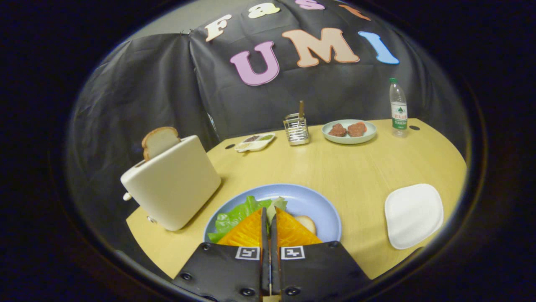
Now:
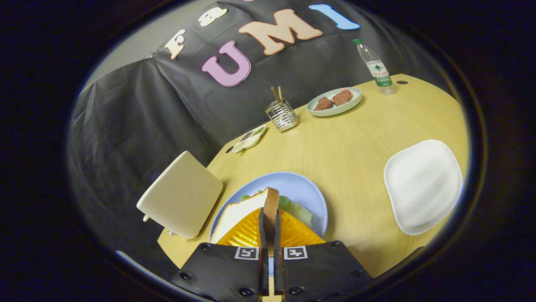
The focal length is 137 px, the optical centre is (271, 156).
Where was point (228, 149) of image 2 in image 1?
[228, 145]
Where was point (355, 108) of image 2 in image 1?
[366, 142]
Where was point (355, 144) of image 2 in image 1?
[362, 175]
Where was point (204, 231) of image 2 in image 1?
[191, 225]
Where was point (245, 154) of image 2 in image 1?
[248, 156]
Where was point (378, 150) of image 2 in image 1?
[381, 184]
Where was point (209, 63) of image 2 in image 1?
[240, 56]
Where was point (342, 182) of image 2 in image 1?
[347, 205]
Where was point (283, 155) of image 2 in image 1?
[291, 168]
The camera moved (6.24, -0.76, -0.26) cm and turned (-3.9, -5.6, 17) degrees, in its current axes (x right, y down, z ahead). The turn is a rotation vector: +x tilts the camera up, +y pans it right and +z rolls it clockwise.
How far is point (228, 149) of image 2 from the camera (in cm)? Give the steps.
In image 1: (228, 145)
Lens distortion: small
Corrected for the turn = (228, 145) rotated by (3.9, 5.6, -17) degrees = (239, 147)
Shift in x = 239 - 228 = 11 px
Pixels from centre = 239 - 271 = -32 px
Depth = (focal length × move right - pixels from centre × move ahead) / shift = (137 × 6.24 - (-32) × (-0.26)) / 11 = (854.88 - 8.32) / 11 = 846.56 / 11 = 77.0 cm
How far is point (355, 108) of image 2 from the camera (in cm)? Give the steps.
In image 1: (366, 142)
Lens distortion: too large to triangulate
Estimated depth ≈ 34.7 cm
